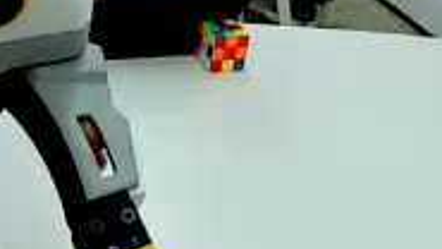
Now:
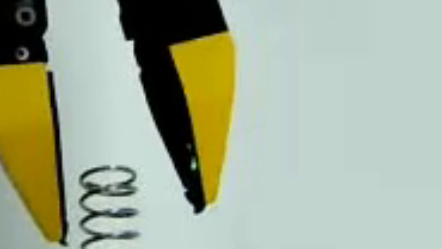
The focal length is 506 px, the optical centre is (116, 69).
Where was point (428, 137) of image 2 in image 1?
[371, 233]
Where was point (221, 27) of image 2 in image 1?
moved
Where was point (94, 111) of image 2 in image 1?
out of view
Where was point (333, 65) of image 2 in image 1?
[268, 196]
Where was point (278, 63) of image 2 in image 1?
[216, 206]
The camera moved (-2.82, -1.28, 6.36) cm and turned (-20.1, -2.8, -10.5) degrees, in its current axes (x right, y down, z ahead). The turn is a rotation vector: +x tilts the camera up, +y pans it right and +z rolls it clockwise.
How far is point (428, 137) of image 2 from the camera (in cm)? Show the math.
In image 1: (371, 233)
Lens distortion: too large to triangulate
Estimated depth ≈ 37.6 cm
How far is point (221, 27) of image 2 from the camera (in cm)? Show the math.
In image 1: it moved, so can't triangulate
Estimated depth ≈ 14.6 cm
